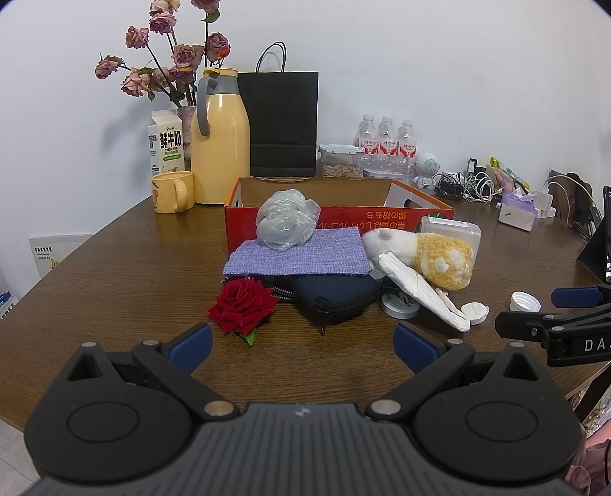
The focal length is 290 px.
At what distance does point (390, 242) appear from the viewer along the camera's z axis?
12.33 inches

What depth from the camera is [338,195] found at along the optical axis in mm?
585

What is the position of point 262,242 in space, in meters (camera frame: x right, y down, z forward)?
(-0.048, -0.015, 0.328)

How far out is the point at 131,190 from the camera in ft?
2.695

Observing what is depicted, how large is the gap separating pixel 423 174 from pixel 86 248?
2.975 ft

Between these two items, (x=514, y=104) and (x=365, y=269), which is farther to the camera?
(x=514, y=104)

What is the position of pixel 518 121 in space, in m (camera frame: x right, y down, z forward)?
(0.842, -0.523, 0.790)

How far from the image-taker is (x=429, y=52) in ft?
2.272

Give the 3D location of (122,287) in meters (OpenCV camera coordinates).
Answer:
(-0.222, 0.039, 0.297)

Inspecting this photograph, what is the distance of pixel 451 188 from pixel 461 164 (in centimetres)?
14.4

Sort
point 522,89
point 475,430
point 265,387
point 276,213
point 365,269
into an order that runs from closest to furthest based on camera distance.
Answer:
1. point 475,430
2. point 265,387
3. point 365,269
4. point 276,213
5. point 522,89

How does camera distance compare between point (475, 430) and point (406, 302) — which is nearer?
point (475, 430)

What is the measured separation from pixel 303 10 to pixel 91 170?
0.880 meters

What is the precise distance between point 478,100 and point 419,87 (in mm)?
248

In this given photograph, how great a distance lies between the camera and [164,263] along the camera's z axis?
0.355m

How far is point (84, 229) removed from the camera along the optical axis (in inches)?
33.68

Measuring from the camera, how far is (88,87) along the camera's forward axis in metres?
0.641

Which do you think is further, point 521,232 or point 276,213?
point 521,232

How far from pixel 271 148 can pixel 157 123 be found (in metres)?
0.304

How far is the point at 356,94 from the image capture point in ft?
2.477

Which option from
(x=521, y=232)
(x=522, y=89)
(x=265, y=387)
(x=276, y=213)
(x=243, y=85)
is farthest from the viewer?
(x=522, y=89)

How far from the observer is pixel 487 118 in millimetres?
789

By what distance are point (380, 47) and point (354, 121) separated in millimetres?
270
